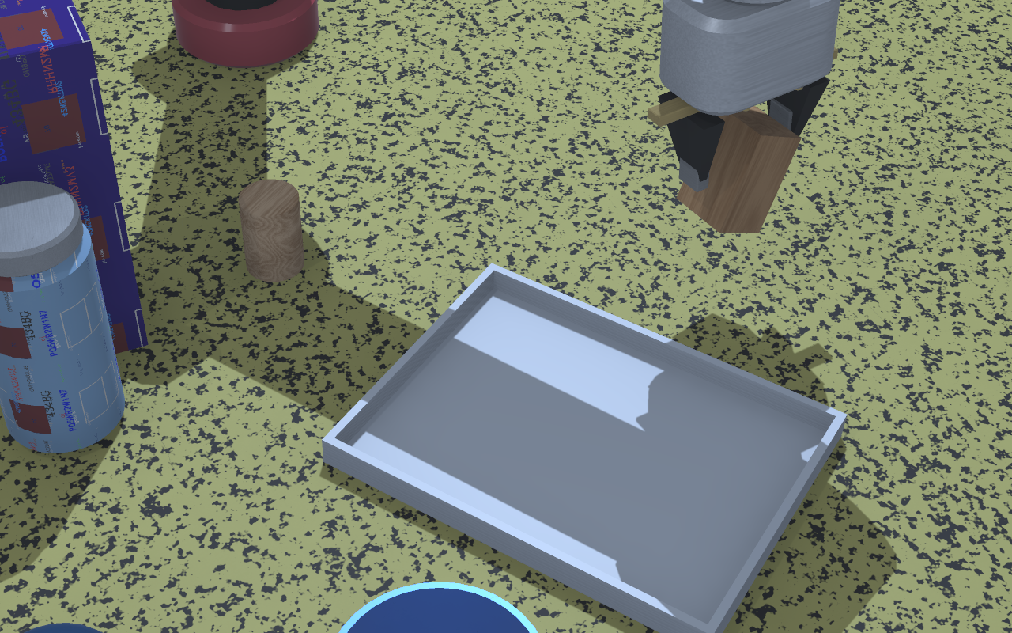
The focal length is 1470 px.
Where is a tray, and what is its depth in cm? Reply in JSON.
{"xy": [590, 450], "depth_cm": 76.2}
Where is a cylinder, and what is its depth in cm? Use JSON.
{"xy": [272, 229], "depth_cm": 82.8}
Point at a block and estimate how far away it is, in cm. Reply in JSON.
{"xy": [743, 172], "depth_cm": 76.8}
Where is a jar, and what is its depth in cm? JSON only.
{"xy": [53, 324], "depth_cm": 69.0}
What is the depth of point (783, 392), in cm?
77.8
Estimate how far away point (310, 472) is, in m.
0.75
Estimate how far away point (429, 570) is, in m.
0.71
